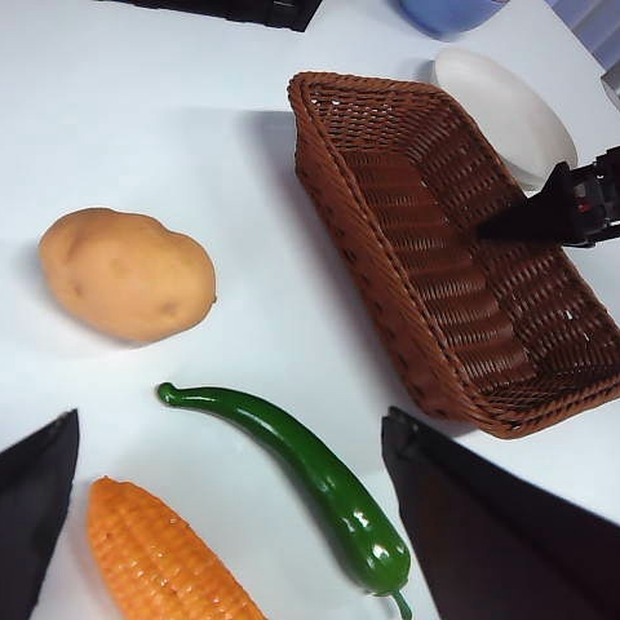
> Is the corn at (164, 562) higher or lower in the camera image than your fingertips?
lower
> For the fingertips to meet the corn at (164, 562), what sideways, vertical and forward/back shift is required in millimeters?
left: 26mm, down: 101mm, forward: 66mm
